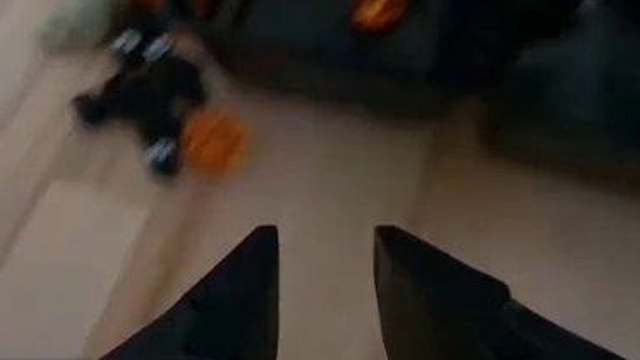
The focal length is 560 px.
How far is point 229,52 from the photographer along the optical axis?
189 millimetres

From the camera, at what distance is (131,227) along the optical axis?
20.6 cm

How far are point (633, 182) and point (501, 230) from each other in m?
0.048

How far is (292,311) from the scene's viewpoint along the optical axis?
0.197m

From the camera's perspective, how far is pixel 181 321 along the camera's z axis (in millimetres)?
67

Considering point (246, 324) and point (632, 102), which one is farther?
point (632, 102)

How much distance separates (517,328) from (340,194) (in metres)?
0.149

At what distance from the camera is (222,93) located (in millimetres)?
230

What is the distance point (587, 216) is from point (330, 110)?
0.349 ft

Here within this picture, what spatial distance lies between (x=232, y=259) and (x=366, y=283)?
0.122 meters

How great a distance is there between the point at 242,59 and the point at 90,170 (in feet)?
0.255

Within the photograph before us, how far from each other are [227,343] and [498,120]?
13.8 centimetres

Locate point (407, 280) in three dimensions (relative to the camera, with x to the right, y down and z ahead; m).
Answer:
(0.013, 0.015, 0.088)

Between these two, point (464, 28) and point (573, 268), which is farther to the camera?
point (464, 28)

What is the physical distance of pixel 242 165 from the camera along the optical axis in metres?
0.218

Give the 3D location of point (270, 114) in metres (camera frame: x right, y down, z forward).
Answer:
(-0.021, -0.027, 0.227)

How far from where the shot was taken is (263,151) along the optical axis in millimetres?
221

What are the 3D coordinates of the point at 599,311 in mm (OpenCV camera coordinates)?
(98, 46, 203)

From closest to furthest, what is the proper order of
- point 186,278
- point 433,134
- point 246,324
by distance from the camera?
point 246,324 → point 186,278 → point 433,134

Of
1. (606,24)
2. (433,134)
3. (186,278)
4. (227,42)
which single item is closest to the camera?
(227,42)

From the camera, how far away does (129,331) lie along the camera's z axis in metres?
0.192

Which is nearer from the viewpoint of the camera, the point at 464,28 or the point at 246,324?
the point at 246,324

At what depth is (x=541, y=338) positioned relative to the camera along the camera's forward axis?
6.6 centimetres
